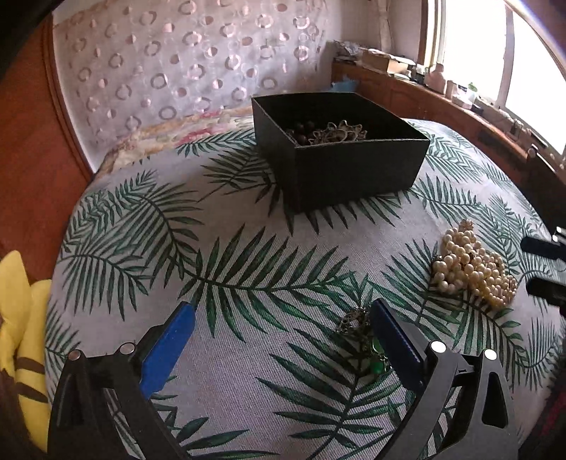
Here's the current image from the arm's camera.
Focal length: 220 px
Which one is more in the foreground, point (x=216, y=241) or point (x=269, y=151)? Answer: point (x=216, y=241)
Which one is more in the foreground, point (x=359, y=74) or point (x=443, y=225)? Answer: point (x=443, y=225)
Which one is more in the foreground, point (x=288, y=57) or point (x=308, y=245)? Answer: point (x=308, y=245)
What's the distance to point (x=337, y=324) from the camera position? Answer in cm. Answer: 11.3
need distance point (x=308, y=245) to point (x=359, y=74)
Answer in cm. Answer: 197.1
